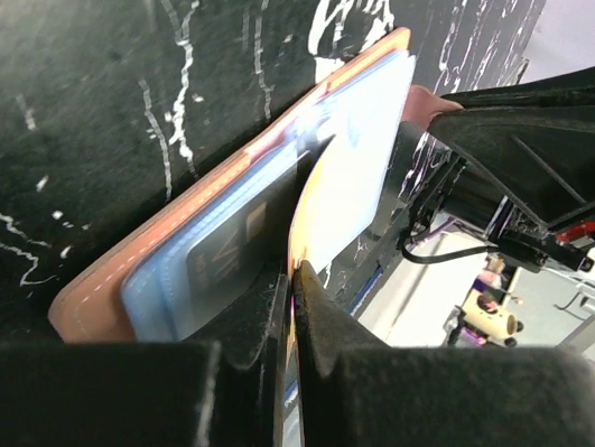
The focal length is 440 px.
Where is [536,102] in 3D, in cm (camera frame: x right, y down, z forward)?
(10.8, -5.5, 19.6)

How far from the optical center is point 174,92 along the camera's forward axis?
0.287ft

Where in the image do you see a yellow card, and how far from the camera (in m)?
(350, 165), 0.169 m

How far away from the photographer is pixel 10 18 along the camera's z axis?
0.185ft

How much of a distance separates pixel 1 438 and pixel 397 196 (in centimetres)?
31.0

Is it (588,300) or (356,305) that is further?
(588,300)

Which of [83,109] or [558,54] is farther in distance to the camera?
[558,54]

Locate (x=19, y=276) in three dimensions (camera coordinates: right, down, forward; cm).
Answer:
(-4.9, 0.9, 7.7)

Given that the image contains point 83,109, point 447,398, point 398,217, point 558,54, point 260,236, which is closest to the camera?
point 447,398

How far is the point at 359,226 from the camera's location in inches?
8.15

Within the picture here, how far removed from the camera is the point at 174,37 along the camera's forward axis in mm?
81

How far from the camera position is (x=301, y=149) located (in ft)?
0.44

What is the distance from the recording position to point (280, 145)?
0.407 ft

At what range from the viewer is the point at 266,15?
0.10 metres

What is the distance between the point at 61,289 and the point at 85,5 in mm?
54

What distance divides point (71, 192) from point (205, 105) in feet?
0.11

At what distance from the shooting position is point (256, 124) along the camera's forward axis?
118 millimetres

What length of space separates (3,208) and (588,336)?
0.98m
